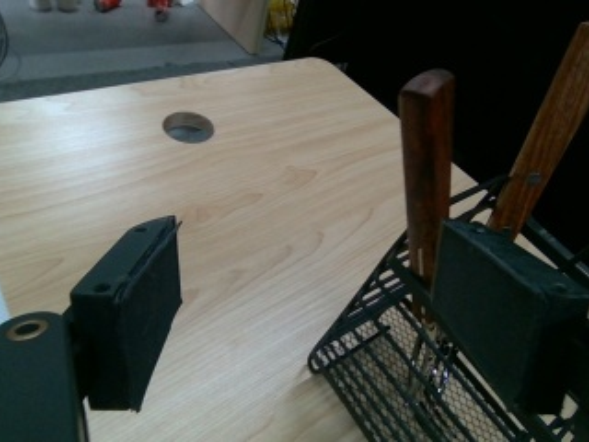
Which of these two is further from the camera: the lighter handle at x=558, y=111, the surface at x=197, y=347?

The surface at x=197, y=347

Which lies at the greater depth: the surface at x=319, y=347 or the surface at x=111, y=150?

The surface at x=111, y=150

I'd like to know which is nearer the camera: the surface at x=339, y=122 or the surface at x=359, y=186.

The surface at x=359, y=186

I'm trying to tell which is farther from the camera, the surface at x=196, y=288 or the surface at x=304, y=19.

The surface at x=304, y=19

